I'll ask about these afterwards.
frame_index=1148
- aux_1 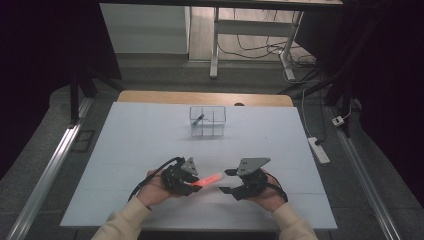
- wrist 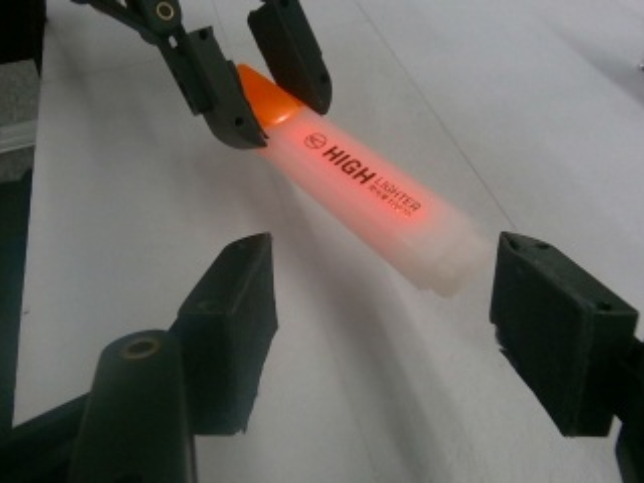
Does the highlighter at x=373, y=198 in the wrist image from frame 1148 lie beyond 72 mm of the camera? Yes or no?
Yes
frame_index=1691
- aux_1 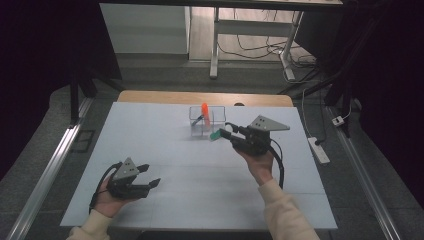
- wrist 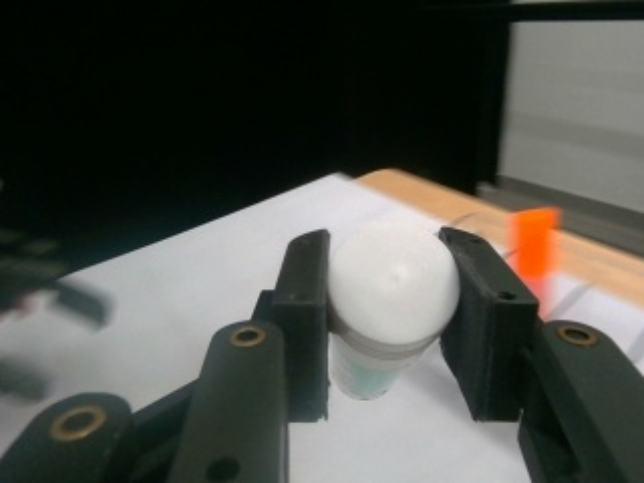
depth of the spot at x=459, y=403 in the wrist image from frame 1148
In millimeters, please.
The camera depth at the spot at x=459, y=403 in the wrist image from frame 1148 is 146 mm.
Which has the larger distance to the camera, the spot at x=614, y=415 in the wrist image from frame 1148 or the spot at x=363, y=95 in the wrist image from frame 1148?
Of the two, the spot at x=614, y=415 in the wrist image from frame 1148 and the spot at x=363, y=95 in the wrist image from frame 1148, the farther is the spot at x=363, y=95 in the wrist image from frame 1148.
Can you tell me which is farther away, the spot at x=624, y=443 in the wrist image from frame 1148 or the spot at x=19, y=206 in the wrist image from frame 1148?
Seen from the camera, of the spot at x=624, y=443 in the wrist image from frame 1148 and the spot at x=19, y=206 in the wrist image from frame 1148 the further one is the spot at x=19, y=206 in the wrist image from frame 1148.
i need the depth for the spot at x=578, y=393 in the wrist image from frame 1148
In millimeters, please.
The photo places the spot at x=578, y=393 in the wrist image from frame 1148 at a depth of 70 mm.
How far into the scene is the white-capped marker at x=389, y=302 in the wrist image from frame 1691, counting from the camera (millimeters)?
In camera coordinates, the white-capped marker at x=389, y=302 in the wrist image from frame 1691 has a depth of 85 mm.
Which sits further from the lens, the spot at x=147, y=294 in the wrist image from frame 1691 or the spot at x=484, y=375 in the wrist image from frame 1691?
Of the spot at x=484, y=375 in the wrist image from frame 1691 and the spot at x=147, y=294 in the wrist image from frame 1691, the one sitting further away is the spot at x=147, y=294 in the wrist image from frame 1691.
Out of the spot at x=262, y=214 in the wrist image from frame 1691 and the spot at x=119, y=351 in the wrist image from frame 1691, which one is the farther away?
Between the spot at x=262, y=214 in the wrist image from frame 1691 and the spot at x=119, y=351 in the wrist image from frame 1691, the one lying at greater depth is the spot at x=262, y=214 in the wrist image from frame 1691.
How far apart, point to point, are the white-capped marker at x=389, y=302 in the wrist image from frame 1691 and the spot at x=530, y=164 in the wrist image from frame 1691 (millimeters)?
The vector from the white-capped marker at x=389, y=302 in the wrist image from frame 1691 to the spot at x=530, y=164 in the wrist image from frame 1691 has a length of 1883 mm.
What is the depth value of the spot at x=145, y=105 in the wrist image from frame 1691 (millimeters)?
By my estimate, the spot at x=145, y=105 in the wrist image from frame 1691 is 1079 mm from the camera.
